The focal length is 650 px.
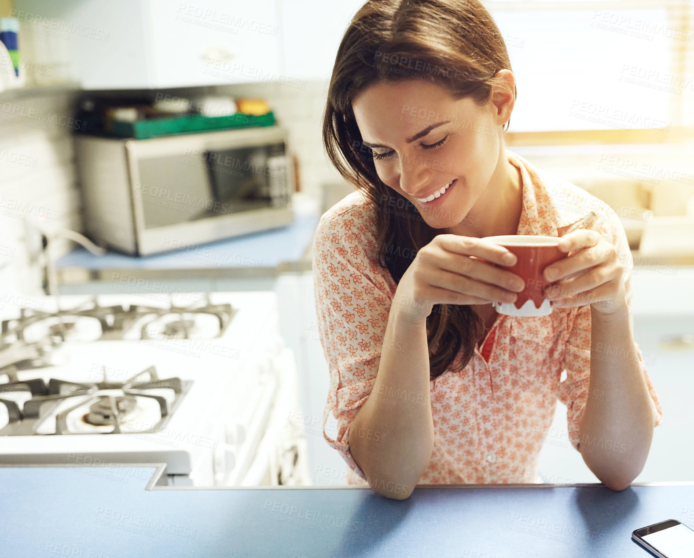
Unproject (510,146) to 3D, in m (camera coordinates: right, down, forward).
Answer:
(0.73, -0.59, 2.89)

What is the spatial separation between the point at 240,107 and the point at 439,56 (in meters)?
1.84

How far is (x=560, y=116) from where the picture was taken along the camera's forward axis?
277 cm

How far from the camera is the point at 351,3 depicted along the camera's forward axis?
2377 mm

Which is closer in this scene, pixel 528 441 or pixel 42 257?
pixel 528 441

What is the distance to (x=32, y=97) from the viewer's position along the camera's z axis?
2156 millimetres

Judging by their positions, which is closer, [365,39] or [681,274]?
[365,39]

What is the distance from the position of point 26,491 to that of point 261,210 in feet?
5.50

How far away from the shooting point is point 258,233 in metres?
2.55

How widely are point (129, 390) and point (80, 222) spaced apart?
1.38 meters

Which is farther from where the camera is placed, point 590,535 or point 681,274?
point 681,274

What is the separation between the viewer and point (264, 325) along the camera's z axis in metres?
1.81

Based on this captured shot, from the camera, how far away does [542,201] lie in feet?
3.70

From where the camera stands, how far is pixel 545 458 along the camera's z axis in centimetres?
234

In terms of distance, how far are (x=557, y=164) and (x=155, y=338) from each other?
1914mm

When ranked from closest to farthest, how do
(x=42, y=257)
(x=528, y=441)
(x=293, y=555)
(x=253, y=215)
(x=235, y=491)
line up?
1. (x=293, y=555)
2. (x=235, y=491)
3. (x=528, y=441)
4. (x=42, y=257)
5. (x=253, y=215)

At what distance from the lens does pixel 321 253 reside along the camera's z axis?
105 cm

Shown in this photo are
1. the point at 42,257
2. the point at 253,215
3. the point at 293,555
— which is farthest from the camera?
the point at 253,215

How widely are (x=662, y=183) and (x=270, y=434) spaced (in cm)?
184

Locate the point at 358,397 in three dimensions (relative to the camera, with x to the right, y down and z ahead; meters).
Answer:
(0.02, 0.18, 0.98)

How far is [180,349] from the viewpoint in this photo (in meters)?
1.60

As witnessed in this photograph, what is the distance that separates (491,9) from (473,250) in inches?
82.8

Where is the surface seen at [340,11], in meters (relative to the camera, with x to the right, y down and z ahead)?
(-0.02, -0.97, 2.35)
